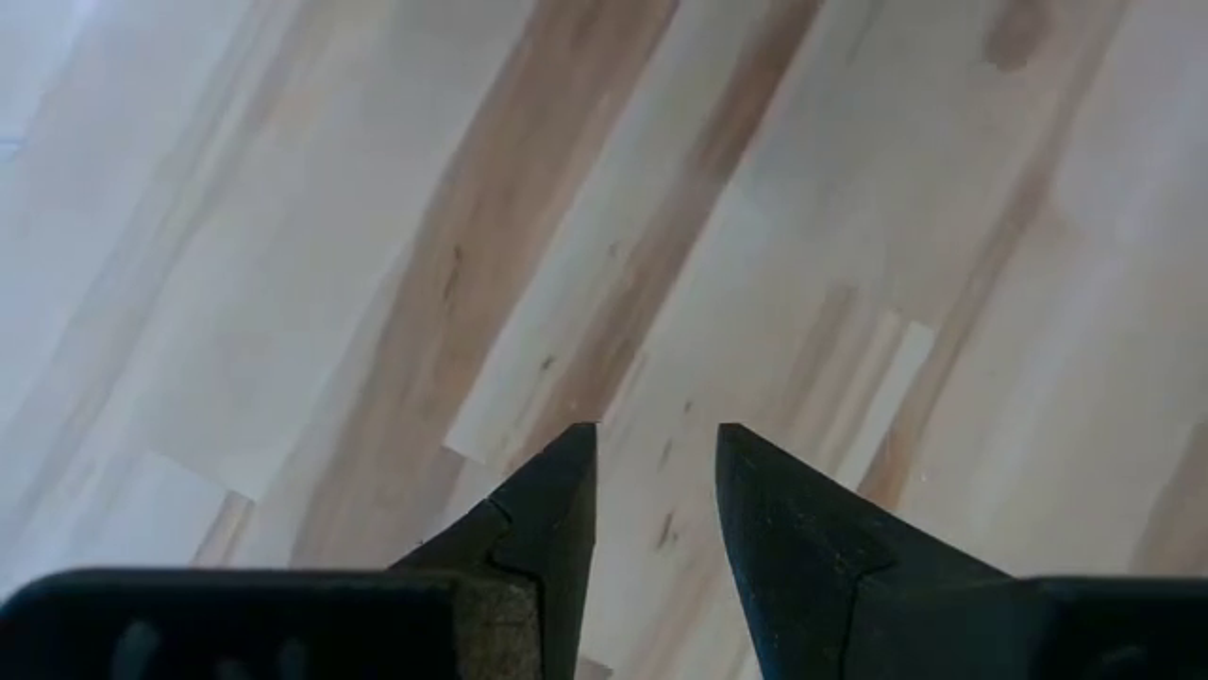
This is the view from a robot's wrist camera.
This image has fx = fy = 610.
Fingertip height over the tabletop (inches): 3.9
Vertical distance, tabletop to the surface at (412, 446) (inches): 0.0
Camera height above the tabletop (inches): 8.2
